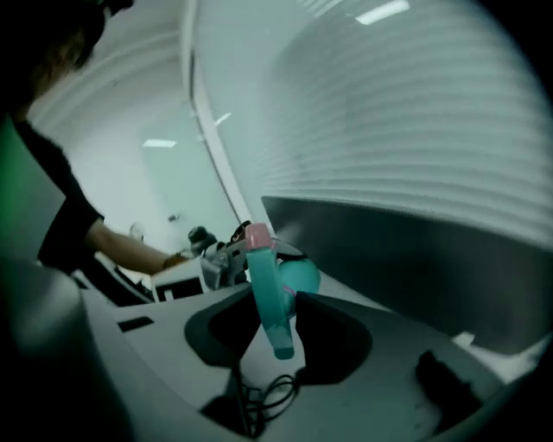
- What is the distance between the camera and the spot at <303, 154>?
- 28.7 cm.
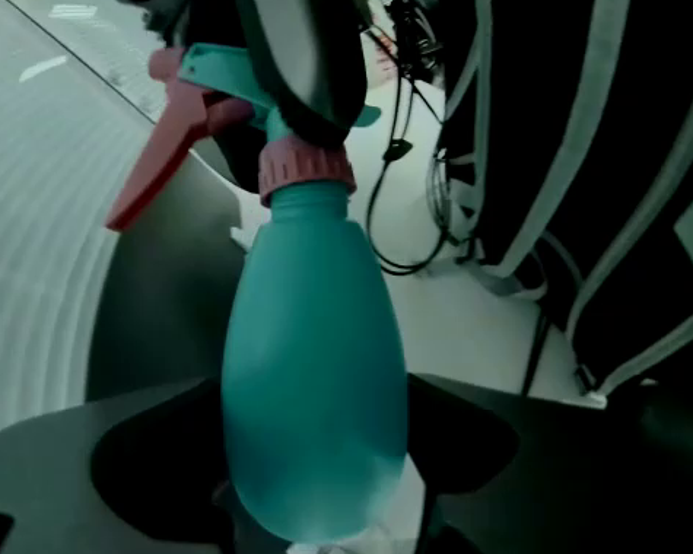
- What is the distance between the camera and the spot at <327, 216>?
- 6.5 cm.
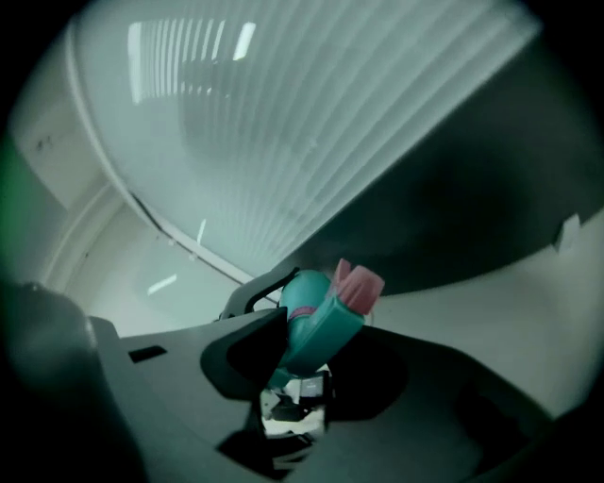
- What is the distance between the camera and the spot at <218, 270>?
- 137.6 cm.
